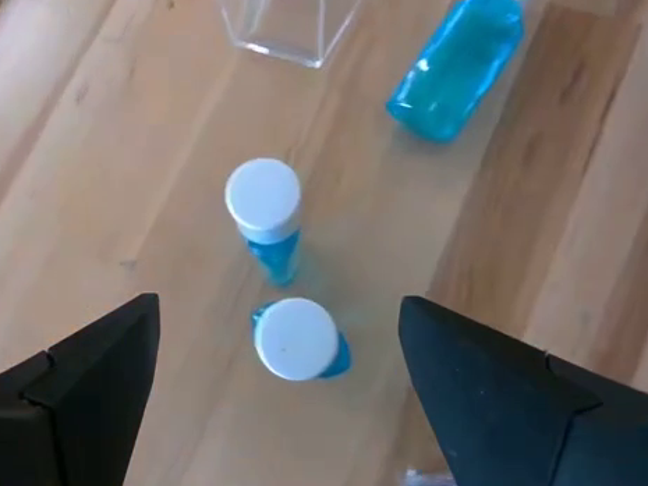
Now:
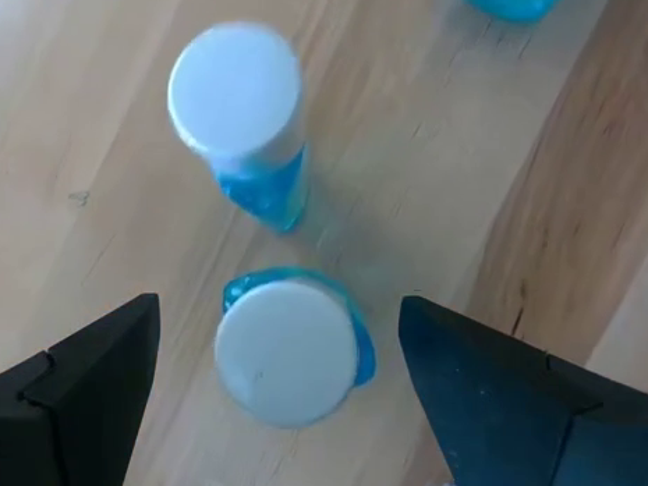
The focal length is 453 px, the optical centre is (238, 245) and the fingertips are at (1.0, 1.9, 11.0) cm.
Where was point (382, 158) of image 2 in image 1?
[352, 230]
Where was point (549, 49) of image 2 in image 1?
[461, 159]
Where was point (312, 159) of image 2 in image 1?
[305, 232]
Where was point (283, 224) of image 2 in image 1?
[285, 277]
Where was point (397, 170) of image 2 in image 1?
[363, 239]
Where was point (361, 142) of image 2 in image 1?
[337, 220]
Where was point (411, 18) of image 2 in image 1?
[367, 139]
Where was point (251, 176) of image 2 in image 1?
[270, 242]
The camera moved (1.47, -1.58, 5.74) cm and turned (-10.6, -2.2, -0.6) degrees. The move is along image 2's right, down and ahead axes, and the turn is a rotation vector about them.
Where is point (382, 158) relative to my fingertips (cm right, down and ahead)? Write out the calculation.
In image 1: (352, 230)
Lens distortion: small, but there's too little parallax to triangulate reliably
Estimated depth ≈ 16.0 cm
Right of the camera = (x - centre x) × depth / focal length = (382 - 238) × 16.0 / 453 = 5.1 cm
Down from the camera = (y - centre y) × depth / focal length = (158 - 245) × 16.0 / 453 = -3.1 cm
From the fingertips = (right, down, depth) - fingertips = (5.1, -3.1, 16.0) - (1.0, 1.9, 11.0) = (4.1, -5.0, 5.0) cm
Is that point where the fingertips would close? no
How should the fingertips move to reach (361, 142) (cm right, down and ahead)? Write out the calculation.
In image 1: (337, 220)
Lens distortion: small
Corrected for the turn = (337, 220) rotated by (10.6, 2.2, 0.6) degrees = (359, 135)
Shift in y = 135 - 142 = -7 px, too small to triangulate
Estimated depth ≈ 16.2 cm
Right of the camera = (x - centre x) × depth / focal length = (361 - 238) × 16.2 / 453 = 4.4 cm
Down from the camera = (y - centre y) × depth / focal length = (142 - 245) × 16.2 / 453 = -3.7 cm
From the fingertips = (right, down, depth) - fingertips = (4.4, -3.7, 16.2) - (1.0, 1.9, 11.0) = (3.4, -5.6, 5.2) cm
Is that point where the fingertips would close? no
